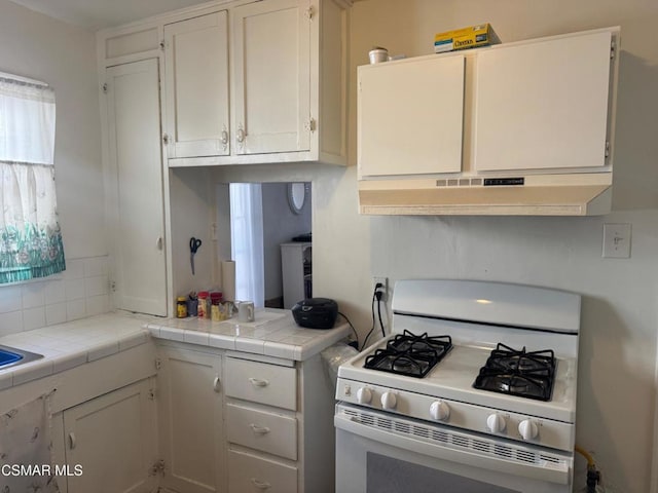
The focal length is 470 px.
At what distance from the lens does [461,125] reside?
1690 millimetres

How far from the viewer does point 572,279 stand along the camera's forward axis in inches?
72.5

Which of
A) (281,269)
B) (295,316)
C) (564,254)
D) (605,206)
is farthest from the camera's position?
(281,269)

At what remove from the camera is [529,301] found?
1.84 m

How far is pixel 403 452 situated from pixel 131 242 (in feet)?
5.96

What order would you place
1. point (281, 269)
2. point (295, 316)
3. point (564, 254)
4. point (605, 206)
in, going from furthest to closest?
1. point (281, 269)
2. point (295, 316)
3. point (564, 254)
4. point (605, 206)

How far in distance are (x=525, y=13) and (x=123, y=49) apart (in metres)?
1.98

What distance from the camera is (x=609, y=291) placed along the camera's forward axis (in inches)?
70.4

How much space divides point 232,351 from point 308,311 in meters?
0.38

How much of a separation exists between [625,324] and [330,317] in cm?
119

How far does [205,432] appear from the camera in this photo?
85.9 inches

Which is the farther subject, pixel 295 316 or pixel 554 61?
pixel 295 316

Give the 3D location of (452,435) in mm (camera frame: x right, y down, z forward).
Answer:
(383, 586, 1438)

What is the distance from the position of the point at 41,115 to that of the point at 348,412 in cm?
201

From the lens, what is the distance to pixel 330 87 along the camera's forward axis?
208cm

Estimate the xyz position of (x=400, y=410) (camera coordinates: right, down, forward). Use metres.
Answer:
(0.23, 0.54, 1.53)

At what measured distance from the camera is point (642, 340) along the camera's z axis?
1.75 metres

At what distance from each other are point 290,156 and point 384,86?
506 millimetres

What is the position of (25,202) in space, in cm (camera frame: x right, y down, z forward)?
(-143, -21, 220)

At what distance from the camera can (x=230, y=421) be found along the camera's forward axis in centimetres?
209

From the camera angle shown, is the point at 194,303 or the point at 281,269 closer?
the point at 194,303

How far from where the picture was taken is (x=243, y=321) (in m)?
2.32

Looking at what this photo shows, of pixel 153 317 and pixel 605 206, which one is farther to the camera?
pixel 153 317
